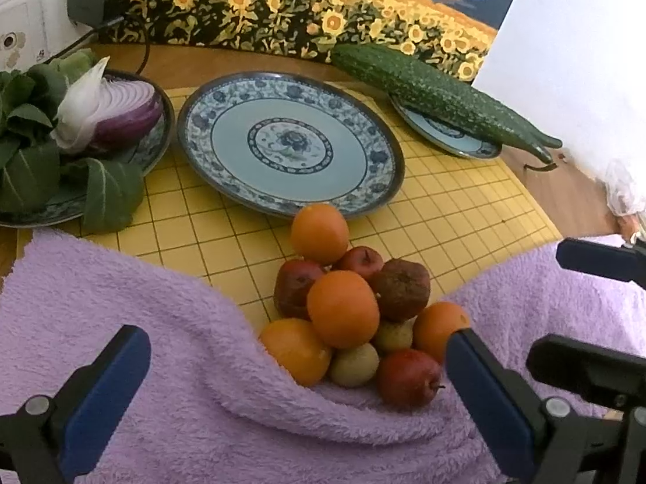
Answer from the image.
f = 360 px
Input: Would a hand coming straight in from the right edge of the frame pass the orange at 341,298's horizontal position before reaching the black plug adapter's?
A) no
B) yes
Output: B) yes
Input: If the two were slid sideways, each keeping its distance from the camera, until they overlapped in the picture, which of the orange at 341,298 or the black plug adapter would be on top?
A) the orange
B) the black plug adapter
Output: A) the orange
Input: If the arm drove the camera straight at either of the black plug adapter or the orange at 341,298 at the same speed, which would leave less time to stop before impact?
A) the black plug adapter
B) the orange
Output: B) the orange
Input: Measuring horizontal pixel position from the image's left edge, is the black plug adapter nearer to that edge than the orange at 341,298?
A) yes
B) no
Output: A) yes
